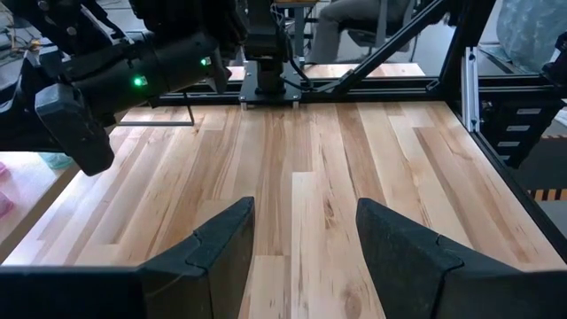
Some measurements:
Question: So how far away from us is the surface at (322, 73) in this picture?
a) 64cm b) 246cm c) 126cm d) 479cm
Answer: a

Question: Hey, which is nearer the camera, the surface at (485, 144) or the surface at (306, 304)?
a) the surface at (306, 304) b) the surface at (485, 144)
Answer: a

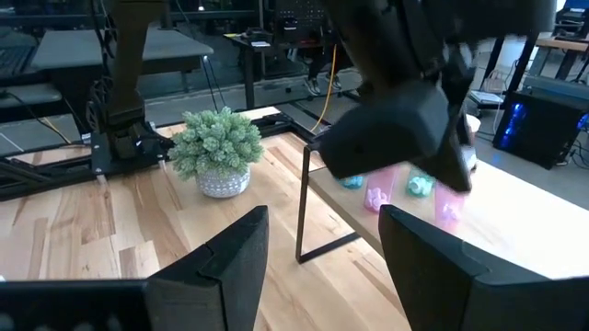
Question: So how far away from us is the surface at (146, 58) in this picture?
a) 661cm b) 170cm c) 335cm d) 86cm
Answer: d

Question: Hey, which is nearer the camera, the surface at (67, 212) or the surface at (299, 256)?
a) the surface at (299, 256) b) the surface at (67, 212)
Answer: a

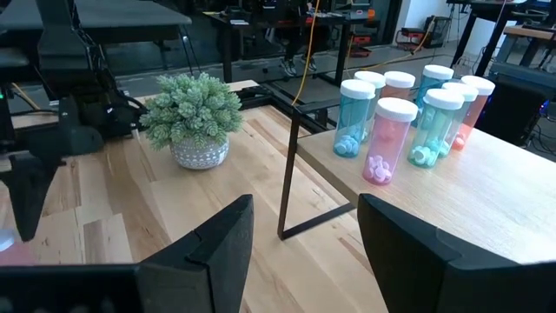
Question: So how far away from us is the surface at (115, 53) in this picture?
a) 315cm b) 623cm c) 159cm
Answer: a

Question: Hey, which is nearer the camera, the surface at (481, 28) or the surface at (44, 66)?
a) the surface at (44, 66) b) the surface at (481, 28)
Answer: a

